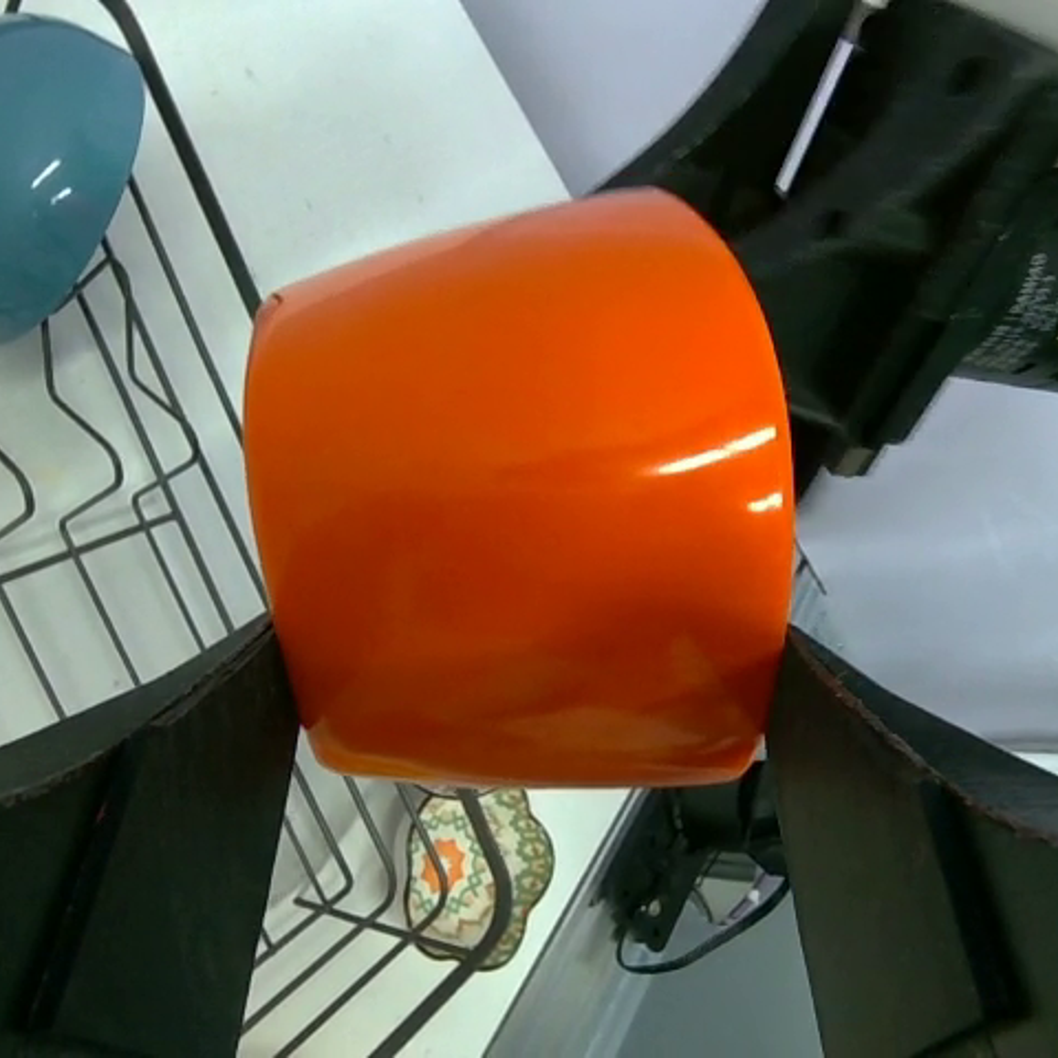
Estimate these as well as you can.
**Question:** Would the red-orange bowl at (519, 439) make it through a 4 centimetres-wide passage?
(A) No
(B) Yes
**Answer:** A

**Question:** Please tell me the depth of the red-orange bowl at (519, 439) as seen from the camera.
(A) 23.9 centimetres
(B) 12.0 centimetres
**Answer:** B

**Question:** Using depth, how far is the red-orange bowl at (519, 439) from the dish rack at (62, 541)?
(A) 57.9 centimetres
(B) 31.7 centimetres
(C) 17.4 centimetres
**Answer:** B

